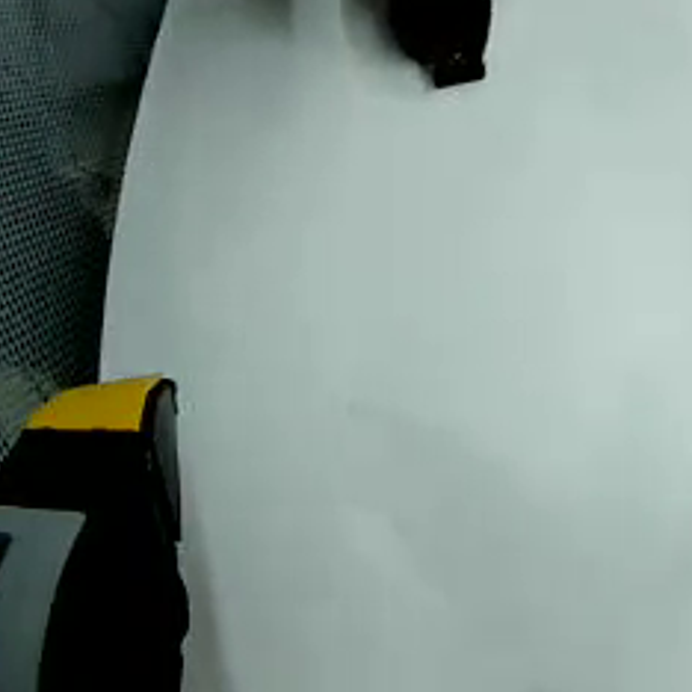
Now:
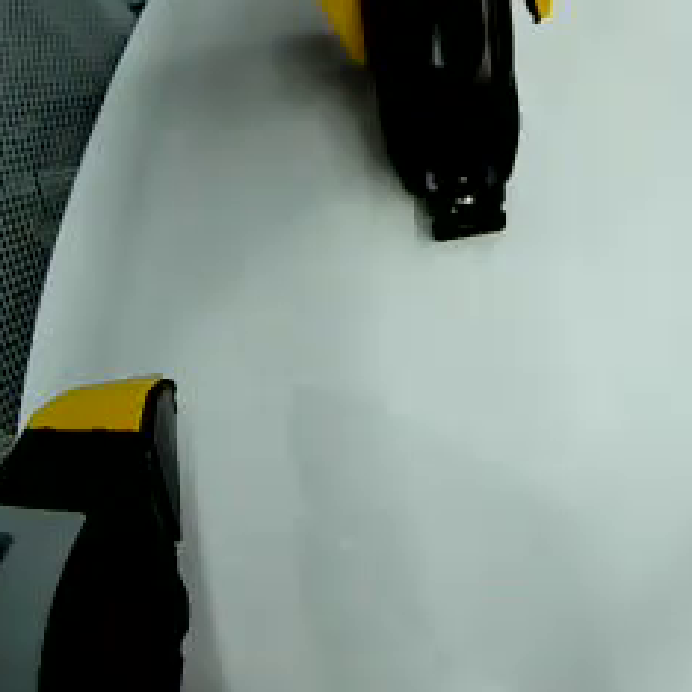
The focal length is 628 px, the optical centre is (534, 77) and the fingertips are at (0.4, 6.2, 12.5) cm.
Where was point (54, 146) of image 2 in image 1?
[110, 84]
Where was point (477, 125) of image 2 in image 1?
[464, 9]
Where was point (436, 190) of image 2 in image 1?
[434, 61]
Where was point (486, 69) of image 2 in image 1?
out of view
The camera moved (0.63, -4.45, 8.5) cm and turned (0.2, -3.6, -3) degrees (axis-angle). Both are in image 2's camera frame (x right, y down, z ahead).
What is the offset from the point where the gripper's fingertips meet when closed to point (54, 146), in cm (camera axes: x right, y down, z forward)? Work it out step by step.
Same point in image 1: (110, 84)
Lens distortion: too large to triangulate
Depth: about 23.9 cm
Right of the camera: about -23.3 cm
Down from the camera: about 3.3 cm
Offset = (right, down, depth) - fingertips = (-23.3, 3.3, 23.9) - (0.4, 6.2, 12.5) = (-23.7, -2.9, 11.4) cm
Between the fingers? no
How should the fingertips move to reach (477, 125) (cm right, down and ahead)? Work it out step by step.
Same point in image 1: (464, 9)
Lens distortion: small
With the camera's turn undone = (464, 9) rotated by (-0.2, 3.6, 3) degrees = (507, 9)
Shift in y = 9 - 125 = -116 px
Pixels from centre = 9 - 77 = -68 px
Depth = (focal length * move down - pixels from centre * move ahead) / shift = (628 * (-4.45) - (-68) * 8.5) / (-116) = (-2794.6 - (-578)) / (-116) = -2216.6 / (-116) = 19.1 cm
Right of the camera = (x - centre x) * depth / focal length = (477 - 534) * 19.1 / 628 = -1.7 cm
Down from the camera = (y - centre y) * depth / focal length = (125 - 77) * 19.1 / 628 = 1.5 cm
Offset = (right, down, depth) - fingertips = (-1.7, 1.5, 19.1) - (0.4, 6.2, 12.5) = (-2.1, -4.7, 6.6) cm
Between the fingers? no
